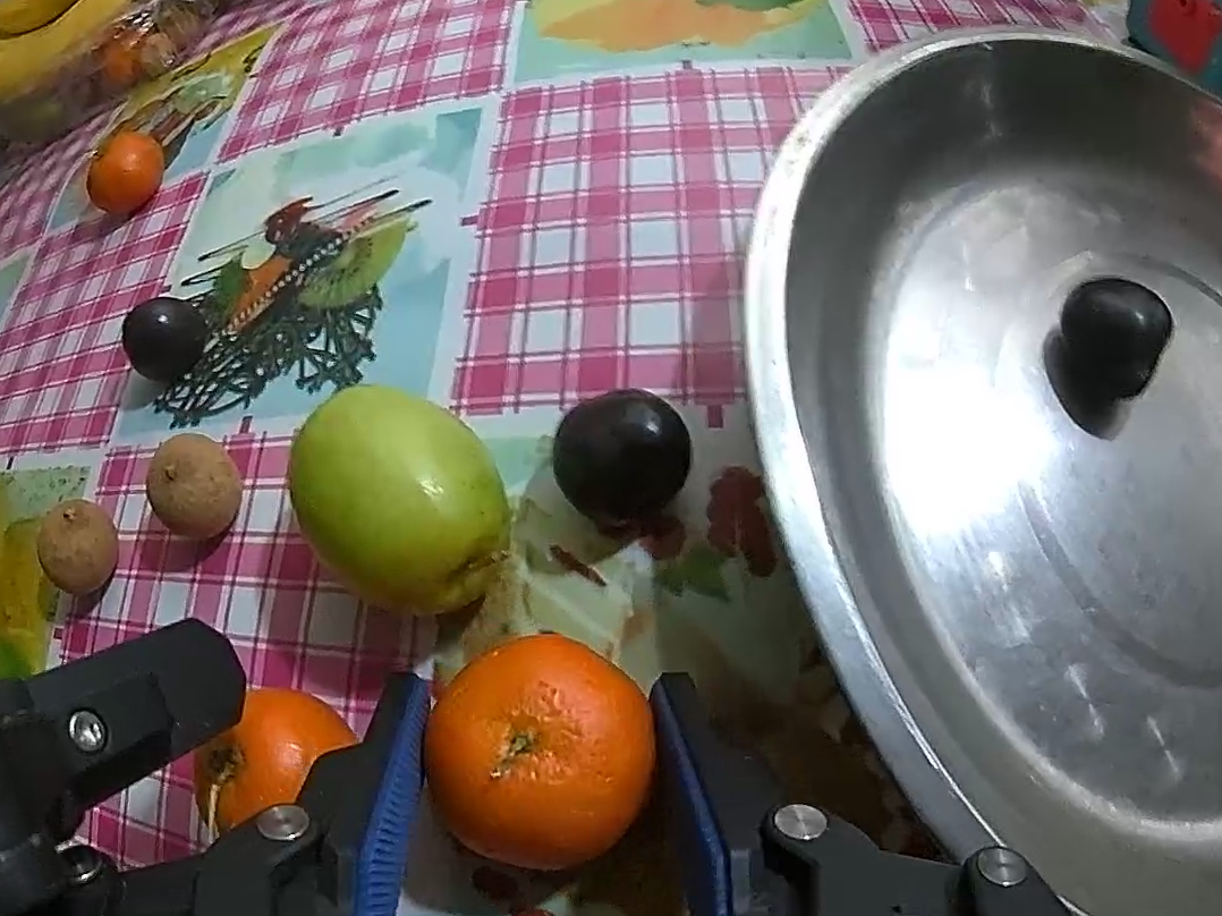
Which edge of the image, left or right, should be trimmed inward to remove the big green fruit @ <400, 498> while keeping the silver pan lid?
Left
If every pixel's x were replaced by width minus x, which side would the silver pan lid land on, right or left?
Left
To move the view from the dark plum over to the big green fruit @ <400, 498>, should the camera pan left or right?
Left
